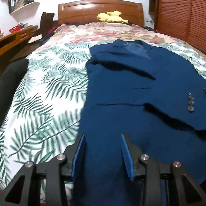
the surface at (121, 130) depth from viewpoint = 14 cm
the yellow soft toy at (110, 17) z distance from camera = 131 cm
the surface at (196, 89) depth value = 20 cm
